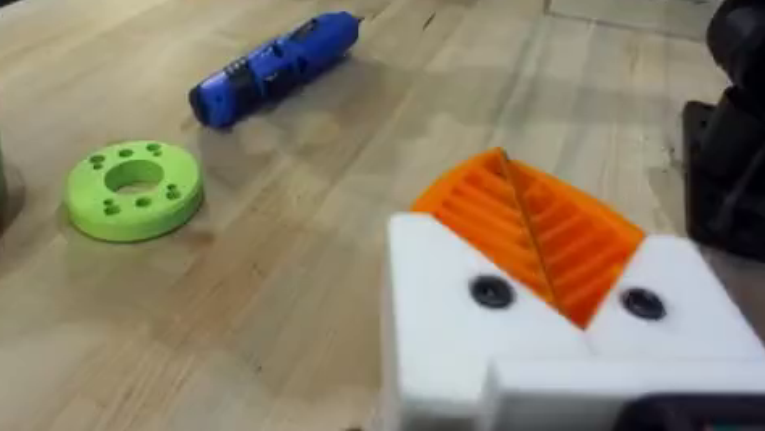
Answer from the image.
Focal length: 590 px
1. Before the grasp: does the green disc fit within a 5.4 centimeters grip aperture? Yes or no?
no
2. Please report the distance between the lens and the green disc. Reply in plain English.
Roughly 41.8 centimeters from the viewpoint.
